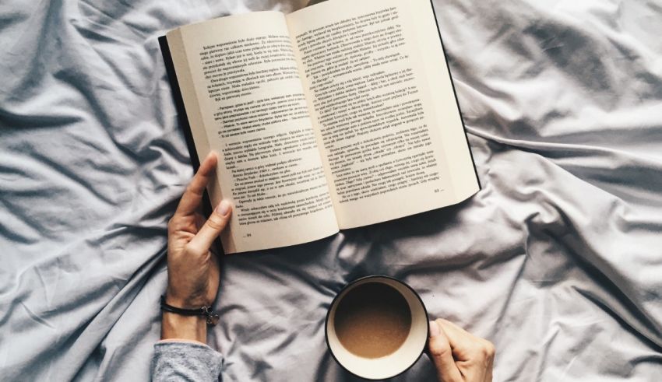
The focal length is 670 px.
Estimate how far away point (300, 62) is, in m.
0.580
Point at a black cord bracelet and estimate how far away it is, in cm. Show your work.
Position in the image: (191, 312)
Edges: (161, 305), (217, 318)
Apparent size = sqrt((217 - 161)^2 + (318 - 305)^2) = 57 px
True size ≈ 5.1 cm
Distance from the camera = focal length * true size / apparent size = 670 * 5.1 / 57 = 59.9 cm
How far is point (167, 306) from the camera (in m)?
0.581
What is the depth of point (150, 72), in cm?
59.0
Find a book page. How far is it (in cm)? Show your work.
Position in the image: (254, 128)
Edges: (219, 19), (291, 243)
Apparent size = sqrt((291 - 219)^2 + (243 - 19)^2) = 235 px
True size ≈ 20.0 cm
Distance from the camera = focal length * true size / apparent size = 670 * 20.0 / 235 = 57.0 cm
